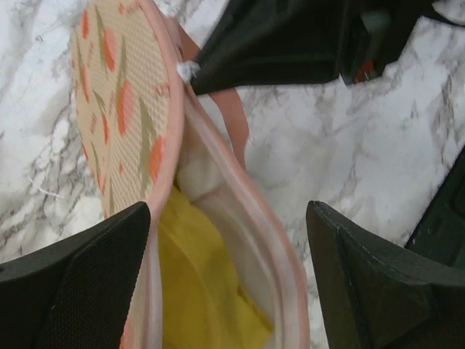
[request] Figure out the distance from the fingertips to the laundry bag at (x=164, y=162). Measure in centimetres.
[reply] 3.9
